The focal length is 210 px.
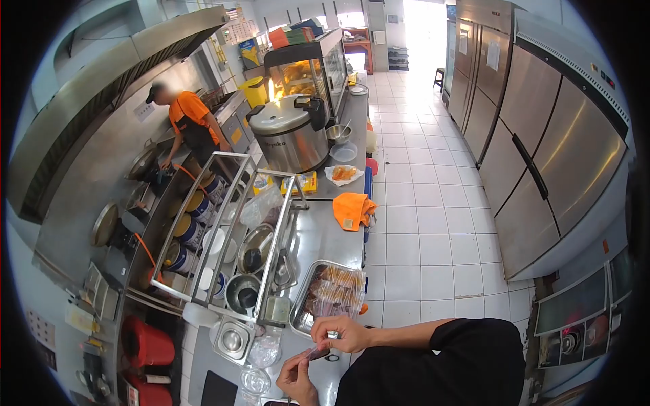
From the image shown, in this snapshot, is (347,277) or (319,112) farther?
(319,112)

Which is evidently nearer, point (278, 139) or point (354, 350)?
point (354, 350)

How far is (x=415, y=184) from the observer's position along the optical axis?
6.690 ft

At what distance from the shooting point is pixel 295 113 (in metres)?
1.022

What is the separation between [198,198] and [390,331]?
7.318ft

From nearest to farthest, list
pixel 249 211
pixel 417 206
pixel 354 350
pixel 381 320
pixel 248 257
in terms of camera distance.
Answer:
pixel 354 350
pixel 248 257
pixel 249 211
pixel 381 320
pixel 417 206

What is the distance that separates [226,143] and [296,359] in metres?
1.738

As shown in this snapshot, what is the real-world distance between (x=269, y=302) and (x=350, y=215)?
0.495 meters

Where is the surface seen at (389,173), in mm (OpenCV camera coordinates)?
(715, -379, 2190)

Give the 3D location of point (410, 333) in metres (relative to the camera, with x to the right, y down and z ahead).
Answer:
(0.192, 0.278, 0.368)

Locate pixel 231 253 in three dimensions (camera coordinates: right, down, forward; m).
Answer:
(-0.446, 0.219, 0.914)

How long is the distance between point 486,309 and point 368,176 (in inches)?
60.21

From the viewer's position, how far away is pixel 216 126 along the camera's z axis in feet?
5.061

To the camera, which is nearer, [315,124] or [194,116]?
[315,124]

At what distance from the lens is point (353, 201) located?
3.057 feet

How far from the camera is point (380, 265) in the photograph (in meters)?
1.624

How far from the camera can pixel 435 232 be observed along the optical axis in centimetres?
168.3

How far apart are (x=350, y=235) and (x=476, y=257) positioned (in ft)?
4.590

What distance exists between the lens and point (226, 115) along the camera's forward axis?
2265 millimetres

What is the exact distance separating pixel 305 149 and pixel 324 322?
0.898m

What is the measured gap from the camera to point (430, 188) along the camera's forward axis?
6.606 ft

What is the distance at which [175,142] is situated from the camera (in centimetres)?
150.8

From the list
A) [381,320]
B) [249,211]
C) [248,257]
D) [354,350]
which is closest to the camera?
[354,350]
